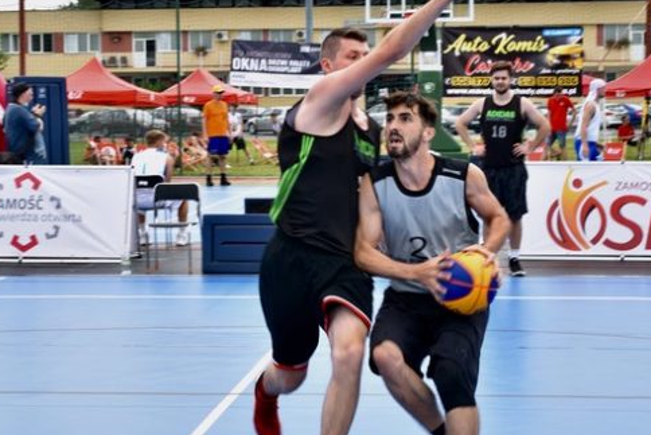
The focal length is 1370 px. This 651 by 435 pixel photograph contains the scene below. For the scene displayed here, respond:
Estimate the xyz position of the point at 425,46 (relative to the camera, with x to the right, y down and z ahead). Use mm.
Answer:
(1363, -2324, 18571)

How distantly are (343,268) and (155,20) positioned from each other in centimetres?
7168

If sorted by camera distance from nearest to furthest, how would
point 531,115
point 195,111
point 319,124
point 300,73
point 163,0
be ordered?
1. point 319,124
2. point 531,115
3. point 300,73
4. point 195,111
5. point 163,0

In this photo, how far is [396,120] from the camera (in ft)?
19.6

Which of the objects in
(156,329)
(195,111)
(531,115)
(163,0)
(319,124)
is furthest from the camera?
(163,0)

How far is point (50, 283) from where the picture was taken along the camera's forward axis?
1388 cm

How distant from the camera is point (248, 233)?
14.1 m

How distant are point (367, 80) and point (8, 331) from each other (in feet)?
19.7

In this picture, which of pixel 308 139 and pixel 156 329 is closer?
pixel 308 139

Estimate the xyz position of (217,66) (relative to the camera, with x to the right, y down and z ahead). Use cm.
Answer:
(-587, -816, 7393)

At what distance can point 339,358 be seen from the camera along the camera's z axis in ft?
18.6

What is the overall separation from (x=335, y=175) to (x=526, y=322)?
18.3 ft

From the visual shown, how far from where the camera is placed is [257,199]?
47.9ft

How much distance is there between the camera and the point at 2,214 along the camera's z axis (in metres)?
15.1

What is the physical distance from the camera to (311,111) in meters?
5.83

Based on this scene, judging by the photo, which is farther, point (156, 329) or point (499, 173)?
point (499, 173)

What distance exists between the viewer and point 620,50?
231 ft

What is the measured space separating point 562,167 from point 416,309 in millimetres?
9172

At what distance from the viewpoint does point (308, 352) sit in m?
6.21

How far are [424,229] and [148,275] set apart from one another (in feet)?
28.1

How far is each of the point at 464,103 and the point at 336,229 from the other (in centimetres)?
5803

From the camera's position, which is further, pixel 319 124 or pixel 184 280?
pixel 184 280

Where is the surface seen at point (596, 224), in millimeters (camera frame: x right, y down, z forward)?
(2955, 73, 14903)
